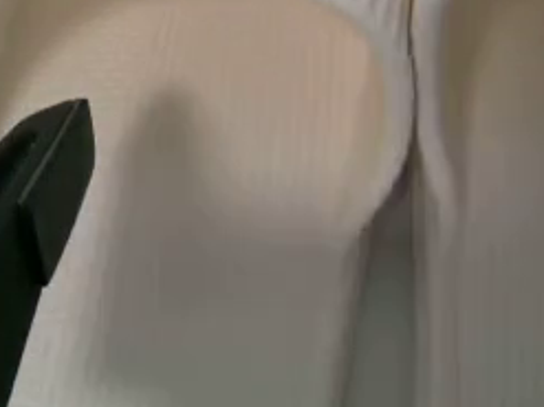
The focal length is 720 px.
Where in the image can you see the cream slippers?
(388, 7)

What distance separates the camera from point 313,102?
0.159m

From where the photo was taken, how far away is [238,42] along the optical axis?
0.163 meters

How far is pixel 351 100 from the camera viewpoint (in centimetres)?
15.8

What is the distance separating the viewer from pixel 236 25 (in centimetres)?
16.3
